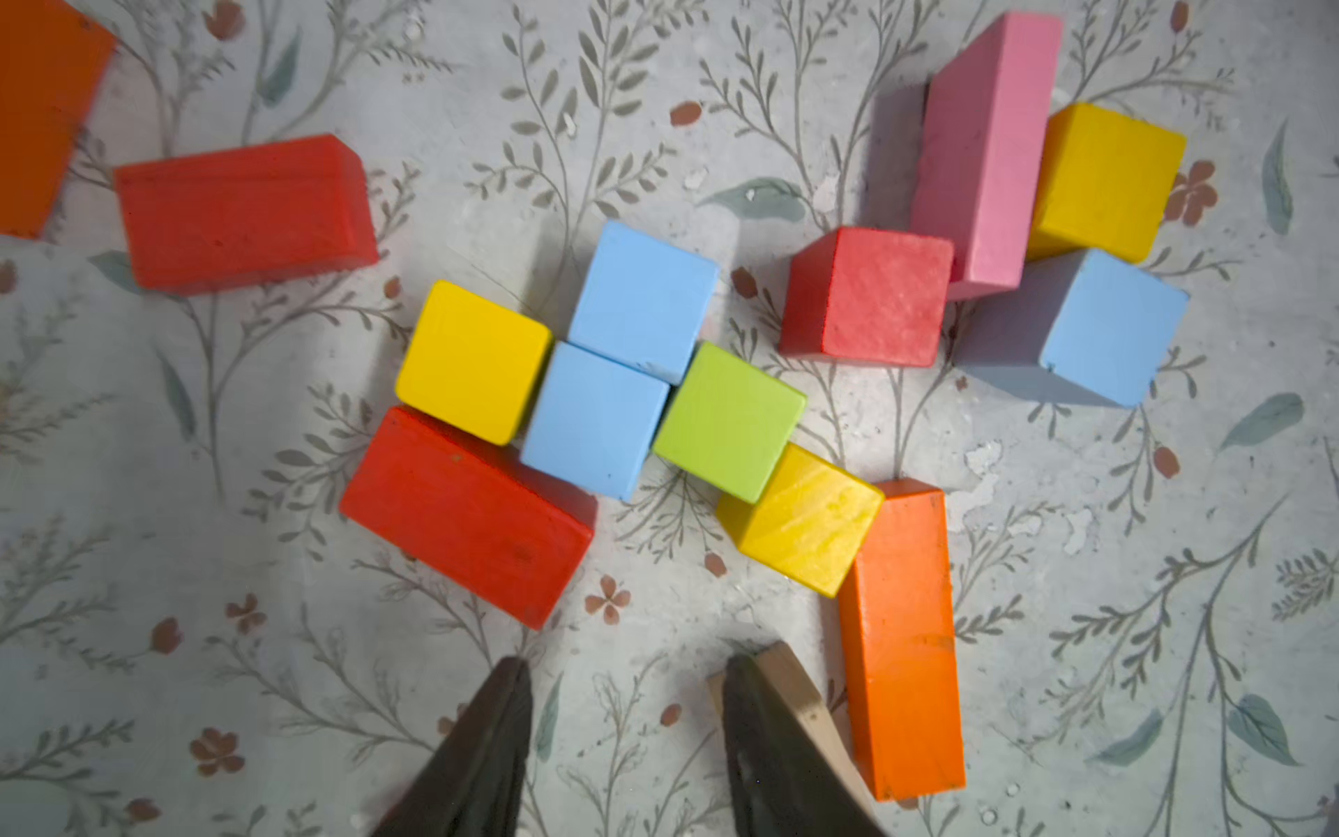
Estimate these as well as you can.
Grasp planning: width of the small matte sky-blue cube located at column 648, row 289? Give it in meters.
Around 0.030 meters.
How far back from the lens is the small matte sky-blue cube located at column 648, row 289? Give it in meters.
Around 0.114 meters.
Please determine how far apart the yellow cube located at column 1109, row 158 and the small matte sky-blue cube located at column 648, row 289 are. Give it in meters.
Around 0.117 meters.
